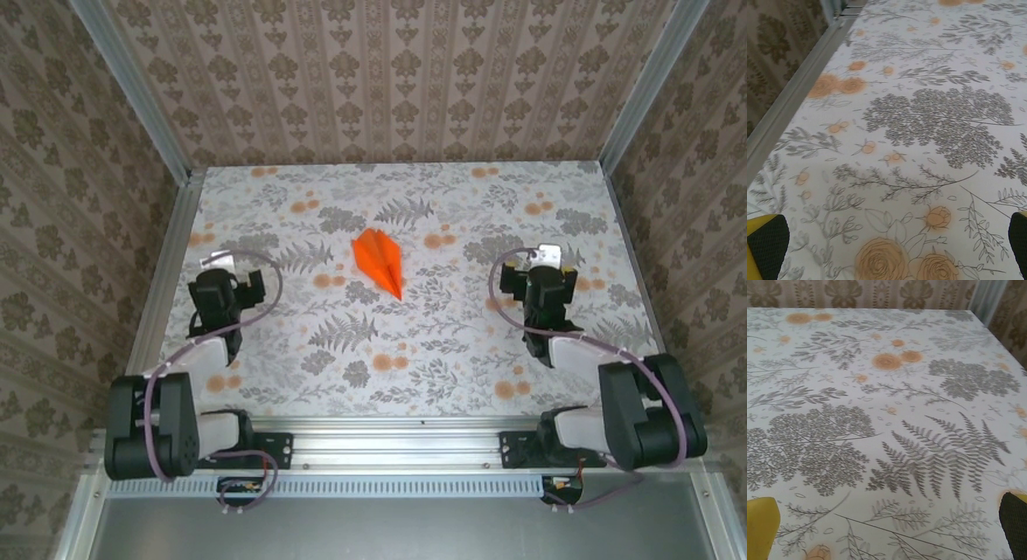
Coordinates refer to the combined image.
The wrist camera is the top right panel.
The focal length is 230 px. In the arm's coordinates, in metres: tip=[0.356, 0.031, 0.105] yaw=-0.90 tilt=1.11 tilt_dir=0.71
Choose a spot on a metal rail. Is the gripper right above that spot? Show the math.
Metal rail: pixel (775, 122)
Going straight down, the gripper lands at: (909, 262)
Offset right in the image ~ -0.172 m
Offset up in the image ~ 0.175 m
Image right, in the arm's axes = (cos(yaw), sin(yaw)) = (cos(-0.90), sin(-0.90)) = (0.622, -0.783)
Image up, in the arm's axes = (-sin(yaw), cos(yaw)) = (0.783, 0.622)
Move = offset right * image right + offset up * image up = -0.172 * (0.622, -0.783) + 0.175 * (0.783, 0.622) = (0.030, 0.244) m
Target = tip + move = (0.356, 0.031) + (0.030, 0.244) = (0.386, 0.275) m
Distance to move = sqrt(0.030**2 + 0.244**2) = 0.246 m
Lined up (within 0.02 m)? 0.246 >= 0.02, so no
